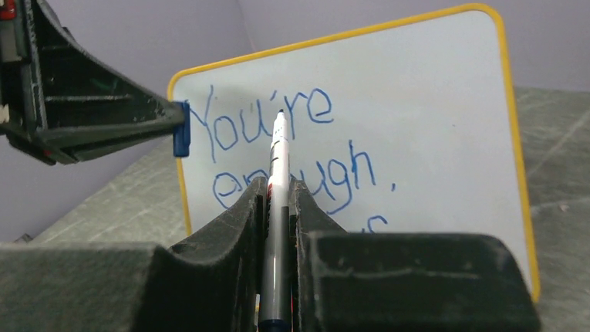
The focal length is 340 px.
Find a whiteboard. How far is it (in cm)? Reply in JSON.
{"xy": [391, 90], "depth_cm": 31.9}
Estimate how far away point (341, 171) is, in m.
0.337
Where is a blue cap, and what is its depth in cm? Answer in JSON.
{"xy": [183, 129], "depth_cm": 23.1}
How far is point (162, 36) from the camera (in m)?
0.788
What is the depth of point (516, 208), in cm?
28.9
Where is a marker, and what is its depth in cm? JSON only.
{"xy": [271, 277], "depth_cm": 10.1}
